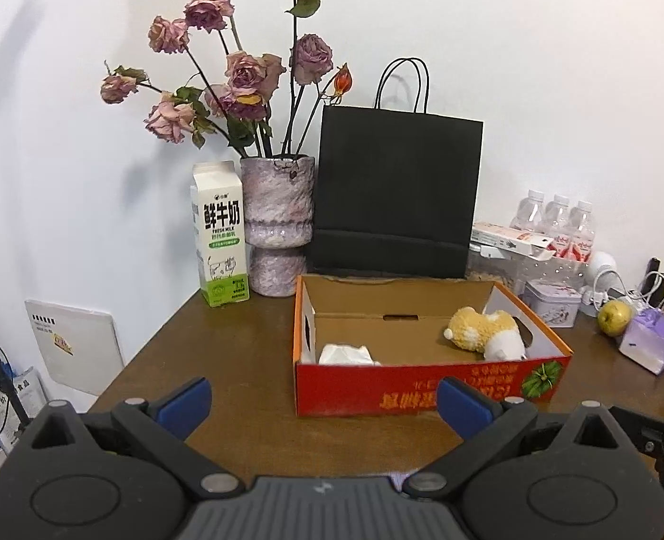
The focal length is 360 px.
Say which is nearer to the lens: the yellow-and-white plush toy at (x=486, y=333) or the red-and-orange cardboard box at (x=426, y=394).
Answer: red-and-orange cardboard box
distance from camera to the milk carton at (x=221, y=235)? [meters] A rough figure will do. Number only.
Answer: 0.54
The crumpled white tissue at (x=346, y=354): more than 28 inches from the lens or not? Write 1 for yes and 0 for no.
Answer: 0
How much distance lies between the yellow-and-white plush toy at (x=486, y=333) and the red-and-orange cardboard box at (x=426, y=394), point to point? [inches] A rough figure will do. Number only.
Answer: 6
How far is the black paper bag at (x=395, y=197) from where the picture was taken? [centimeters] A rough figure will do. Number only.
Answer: 54
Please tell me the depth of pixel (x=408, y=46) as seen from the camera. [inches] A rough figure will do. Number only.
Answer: 21
